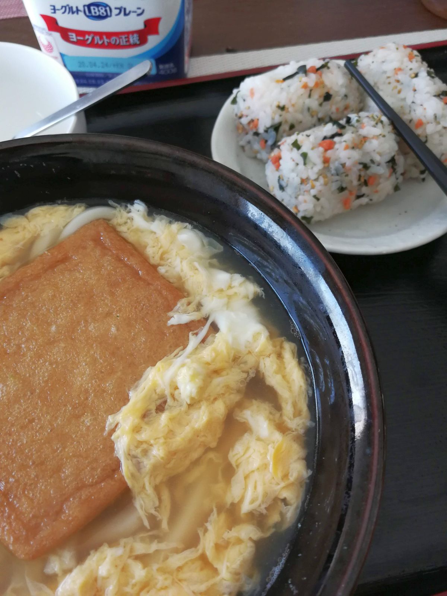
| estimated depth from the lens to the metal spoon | 36.4 cm. |
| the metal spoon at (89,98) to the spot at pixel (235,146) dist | 10.3 cm. |
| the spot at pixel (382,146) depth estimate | 37.3 cm. |
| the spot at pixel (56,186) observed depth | 32.0 cm. |
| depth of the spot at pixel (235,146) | 41.0 cm. |
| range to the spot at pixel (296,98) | 39.0 cm. |
